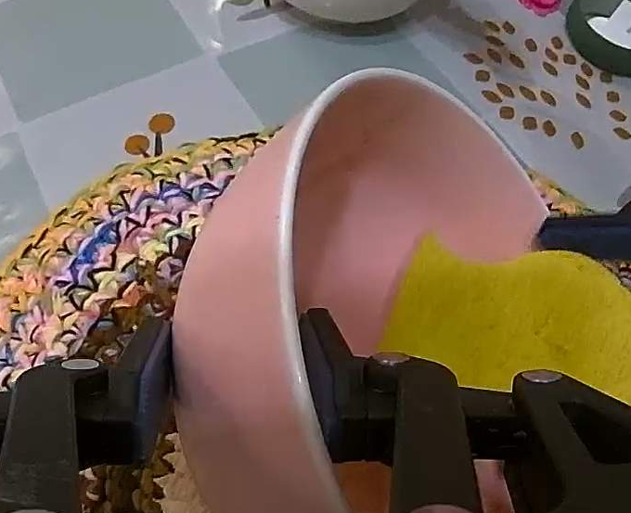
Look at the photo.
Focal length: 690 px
**Question:** Is the spot at pixel (x=558, y=286) at a shallower depth than the spot at pixel (x=185, y=166)? (Y/N)
**Answer:** Y

**Question:** Distance of the spot at pixel (x=616, y=429) from the lens? Answer in a sentence.
**Answer:** From the viewpoint of this photo, the spot at pixel (x=616, y=429) is 8.8 centimetres away.

**Question:** Tell me the distance from the camera to the spot at pixel (x=196, y=150). Answer in a sentence.
**Answer:** The estimated depth of the spot at pixel (x=196, y=150) from the camera is 30.3 centimetres.

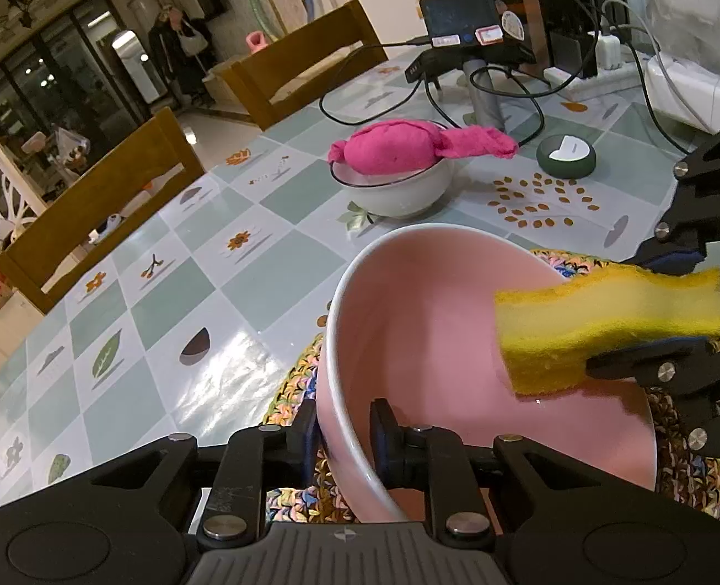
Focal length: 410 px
**Question:** Is the spot at pixel (x=332, y=287) at a shallower depth than the spot at pixel (x=319, y=226)? (Y/N)
**Answer:** Y

**Question:** Distance of the spot at pixel (x=438, y=160) from the lens? Answer in a sentence.
**Answer:** From the viewpoint of this photo, the spot at pixel (x=438, y=160) is 32.1 centimetres away.

**Question:** Tell me the distance from the camera to the spot at pixel (x=297, y=185). Answer in a sentence.
**Answer:** The estimated depth of the spot at pixel (x=297, y=185) from the camera is 48.9 centimetres.

